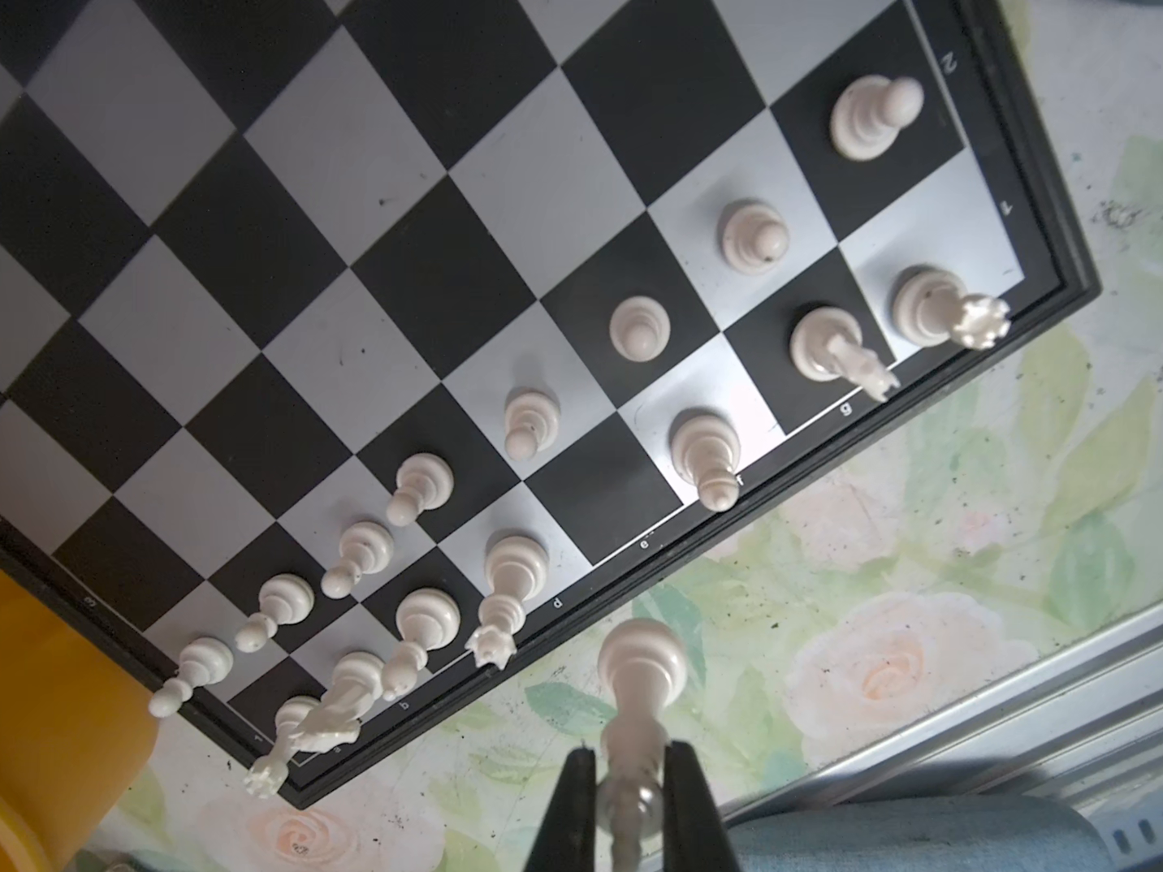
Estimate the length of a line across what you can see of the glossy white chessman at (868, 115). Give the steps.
True size ≈ 2.1 cm
Edges: (837, 150), (904, 77)
Apparent size = √((904 - 837)² + (150 - 77)²) = 99 px
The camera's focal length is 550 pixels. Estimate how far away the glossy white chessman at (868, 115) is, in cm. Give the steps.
Distance = focal length · true size / apparent size = 550 · 2.1 / 99 = 11.7 cm
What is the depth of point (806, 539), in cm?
19.6
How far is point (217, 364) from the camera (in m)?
0.156
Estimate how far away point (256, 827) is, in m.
0.254
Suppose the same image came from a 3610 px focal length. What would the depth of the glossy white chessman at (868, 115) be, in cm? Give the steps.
Distance = focal length · true size / apparent size = 3610 · 2.1 / 99 = 76.6 cm
